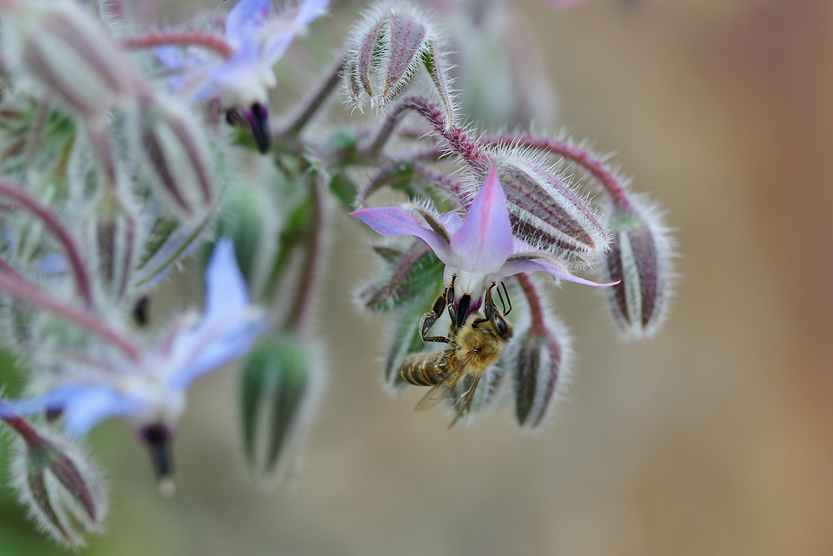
Operator: How far back from the lens is the flower star shape near (471,241), in inches?
Robot: approximately 4.0 inches
Operator: For this image, is the camera closer to the drooping bud near (278,403) or not, when compared with the bee near (461,351)? Return a boolean.
Robot: false
Operator: Given the curved stem near (309,263) and the pink stem near (572,156), return the one closer to the camera.
Robot: the pink stem
Operator: Give the 3D distance separating the flower star shape near (471,241) and the drooping bud near (278,403). Report lengths in inches.
Robot: approximately 1.9 inches
Operator: Which one is deeper in the image, the surface at (371,297) or the surface at (510,42)?
Robot: the surface at (510,42)
Operator: What's the straight distance from the bee near (461,351) over to the curved stem near (309,263), in inches?
Robot: approximately 1.1 inches
